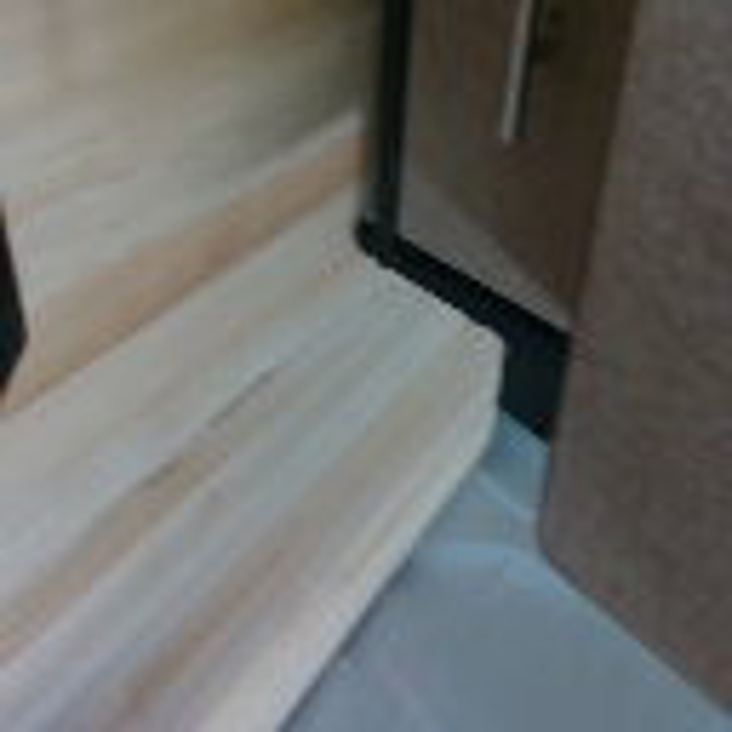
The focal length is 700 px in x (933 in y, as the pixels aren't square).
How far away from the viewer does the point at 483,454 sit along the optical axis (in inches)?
32.31

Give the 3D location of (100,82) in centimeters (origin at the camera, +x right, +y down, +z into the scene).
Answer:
(-12.6, -10.0, 33.8)

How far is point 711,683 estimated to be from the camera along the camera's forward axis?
0.287 metres

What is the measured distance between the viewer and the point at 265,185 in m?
0.438

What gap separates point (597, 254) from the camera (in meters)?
0.271

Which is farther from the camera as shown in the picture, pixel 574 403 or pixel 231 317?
pixel 231 317

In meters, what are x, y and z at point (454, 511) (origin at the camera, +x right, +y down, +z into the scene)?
(0.094, 0.119, 0.757)

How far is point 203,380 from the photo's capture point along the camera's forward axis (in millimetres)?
440

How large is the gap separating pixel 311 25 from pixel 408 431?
1.028 feet

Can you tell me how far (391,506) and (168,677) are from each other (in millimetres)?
250

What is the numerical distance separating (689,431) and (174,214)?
27.1 cm

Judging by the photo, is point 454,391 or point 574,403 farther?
point 454,391

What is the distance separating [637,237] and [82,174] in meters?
0.252

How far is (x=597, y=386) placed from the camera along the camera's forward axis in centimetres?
28.6

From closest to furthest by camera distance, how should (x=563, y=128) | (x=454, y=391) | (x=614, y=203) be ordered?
1. (x=614, y=203)
2. (x=563, y=128)
3. (x=454, y=391)

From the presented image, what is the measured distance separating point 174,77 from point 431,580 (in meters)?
0.462

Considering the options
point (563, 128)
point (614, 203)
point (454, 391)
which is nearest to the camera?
point (614, 203)

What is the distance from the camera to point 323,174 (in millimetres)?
469

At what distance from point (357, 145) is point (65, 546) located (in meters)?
0.265

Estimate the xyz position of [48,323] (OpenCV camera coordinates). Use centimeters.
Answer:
(-15.6, -1.5, 34.9)

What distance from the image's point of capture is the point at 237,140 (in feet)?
1.348

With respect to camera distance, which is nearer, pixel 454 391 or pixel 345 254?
pixel 345 254

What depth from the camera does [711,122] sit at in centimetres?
23.3
